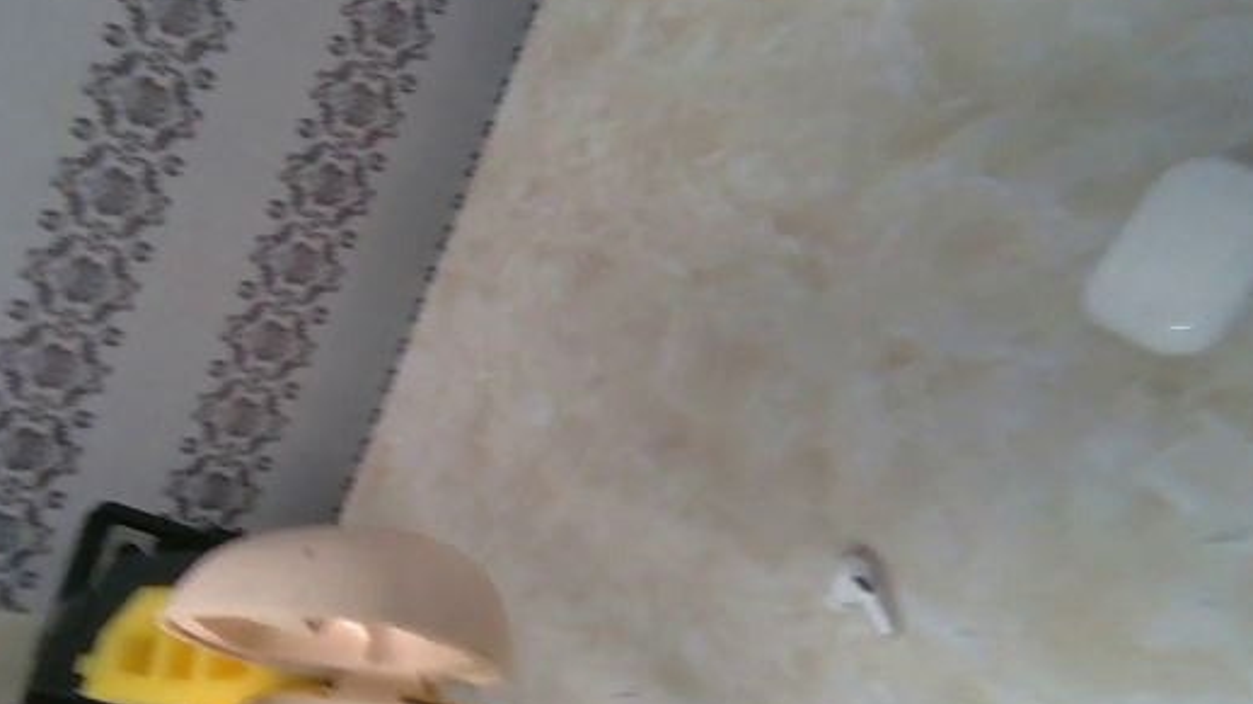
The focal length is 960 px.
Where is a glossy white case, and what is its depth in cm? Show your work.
Location: (1186, 255)
Endpoints: (1135, 213), (1251, 294)
Size in pixels = sqrt((1251 - 1135)^2 + (294 - 213)^2) = 141 px
Physical size ≈ 4.2 cm
Distance from the camera = focal length * physical size / size in pixels = 960 * 4.2 / 141 = 28.6 cm
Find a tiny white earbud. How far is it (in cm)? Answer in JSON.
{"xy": [859, 589], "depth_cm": 35.9}
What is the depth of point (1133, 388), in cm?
30.9
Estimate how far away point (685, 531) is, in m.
0.441
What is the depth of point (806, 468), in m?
0.398
